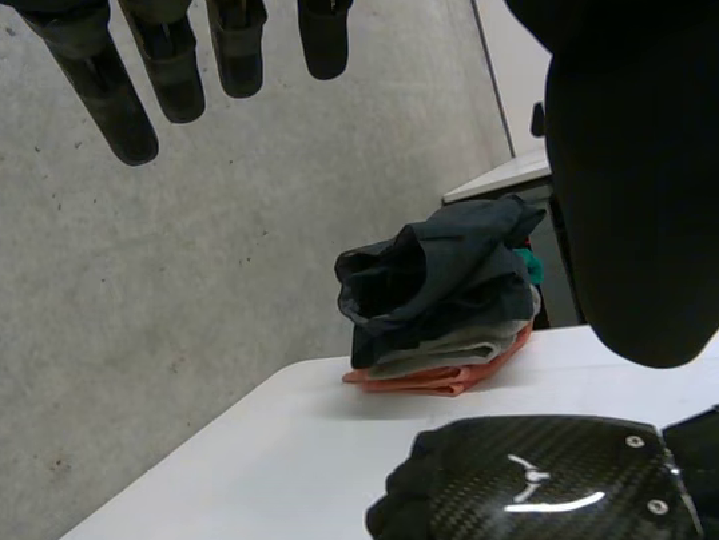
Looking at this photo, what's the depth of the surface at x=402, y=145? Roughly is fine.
159 centimeters.
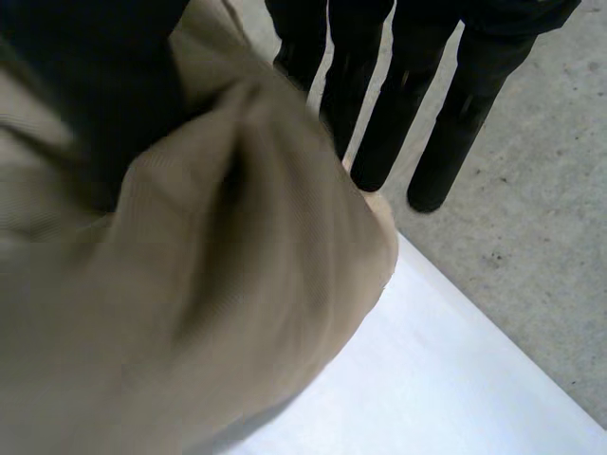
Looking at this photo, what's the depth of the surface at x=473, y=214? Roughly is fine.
58 centimeters.
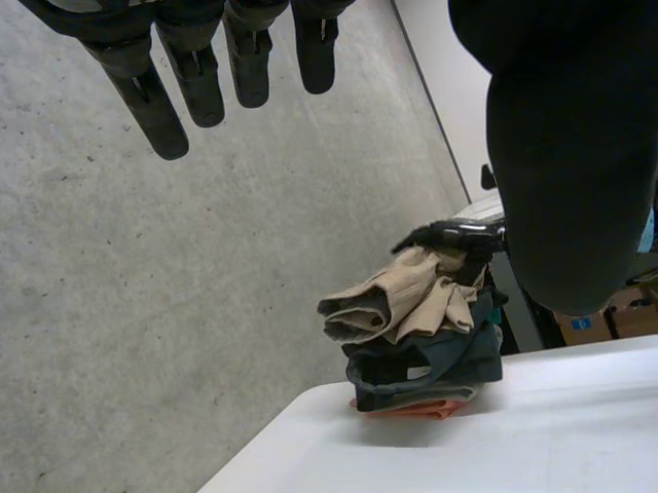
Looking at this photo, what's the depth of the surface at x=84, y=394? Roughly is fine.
58 centimeters.
